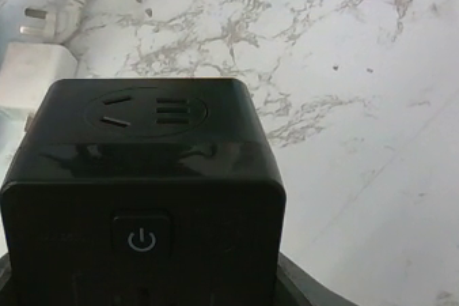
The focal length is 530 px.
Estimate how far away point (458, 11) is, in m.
0.36
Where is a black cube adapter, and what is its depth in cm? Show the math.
Location: (144, 192)
Opposite edges: (4, 227), (280, 227)
Size in pixels = 280 - 4 = 276 px
True size ≈ 5.7 cm
Distance = focal length * true size / size in pixels = 530 * 5.7 / 276 = 10.9 cm
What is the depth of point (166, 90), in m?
0.14
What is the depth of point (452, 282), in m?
0.31
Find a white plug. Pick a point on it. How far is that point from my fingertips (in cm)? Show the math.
Where the fingertips would meet: pixel (148, 260), depth ≈ 14.9 cm
White plug: pixel (31, 68), depth ≈ 41.0 cm
Ahead = object depth - fingertip depth = 41.0 - 14.9 = 26.1 cm
Right of the fingertips ≈ -9.3 cm
Down from the fingertips ≈ -11.1 cm
Distance = sqrt(ahead^2 + right^2 + down^2) = sqrt(26.1^2 + (-9.3)^2 + (-11.1)^2) = 29.8 cm
